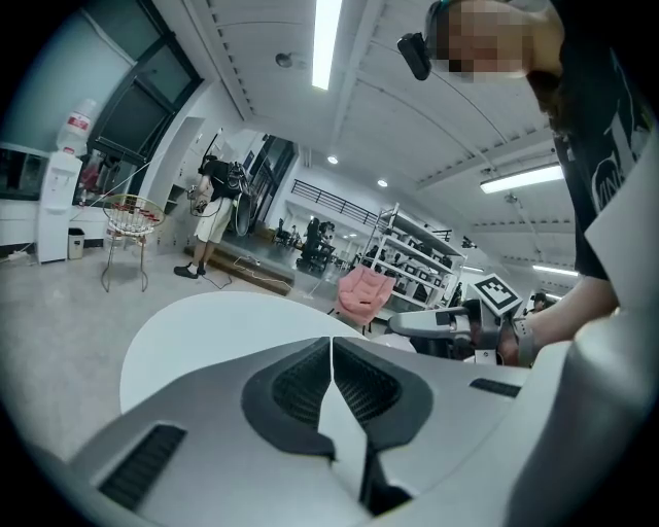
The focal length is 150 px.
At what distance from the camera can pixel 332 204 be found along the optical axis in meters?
4.52

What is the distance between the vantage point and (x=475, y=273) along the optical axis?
4060mm

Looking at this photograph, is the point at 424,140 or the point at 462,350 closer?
the point at 462,350

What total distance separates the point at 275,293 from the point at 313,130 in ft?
9.76

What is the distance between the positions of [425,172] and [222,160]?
345.2cm

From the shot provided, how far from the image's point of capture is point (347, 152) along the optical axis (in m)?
2.62

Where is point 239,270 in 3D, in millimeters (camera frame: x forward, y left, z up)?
(2081, 1317, -109)

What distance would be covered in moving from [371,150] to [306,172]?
270.9 cm

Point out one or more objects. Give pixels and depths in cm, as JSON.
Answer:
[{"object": "person", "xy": [211, 222], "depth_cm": 142.1}]

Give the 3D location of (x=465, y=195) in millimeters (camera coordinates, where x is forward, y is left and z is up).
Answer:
(2267, -2586, 1291)

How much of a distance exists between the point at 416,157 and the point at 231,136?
339.9 centimetres

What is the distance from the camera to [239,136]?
7.847 feet

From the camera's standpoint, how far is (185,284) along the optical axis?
1.27 m

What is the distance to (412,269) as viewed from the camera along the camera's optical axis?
273.0 cm

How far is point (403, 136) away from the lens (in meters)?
1.82

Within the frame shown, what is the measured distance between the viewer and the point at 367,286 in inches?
86.51

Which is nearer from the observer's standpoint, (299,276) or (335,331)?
(335,331)

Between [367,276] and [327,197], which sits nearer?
[367,276]
